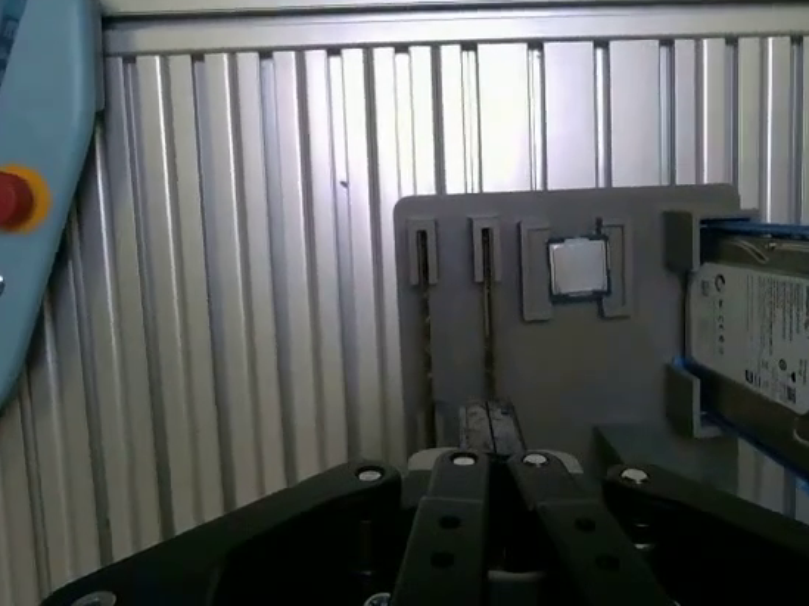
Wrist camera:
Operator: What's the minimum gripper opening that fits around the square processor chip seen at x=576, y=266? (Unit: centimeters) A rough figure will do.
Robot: about 3cm
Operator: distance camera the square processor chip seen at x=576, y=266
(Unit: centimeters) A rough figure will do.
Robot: about 33cm
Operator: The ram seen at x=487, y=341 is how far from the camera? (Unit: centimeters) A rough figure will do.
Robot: about 35cm
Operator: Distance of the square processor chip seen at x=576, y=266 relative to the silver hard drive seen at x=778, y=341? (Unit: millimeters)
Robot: about 111mm
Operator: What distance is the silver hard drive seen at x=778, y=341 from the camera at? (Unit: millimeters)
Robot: about 258mm
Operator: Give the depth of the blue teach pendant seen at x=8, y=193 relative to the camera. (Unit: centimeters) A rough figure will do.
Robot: about 29cm
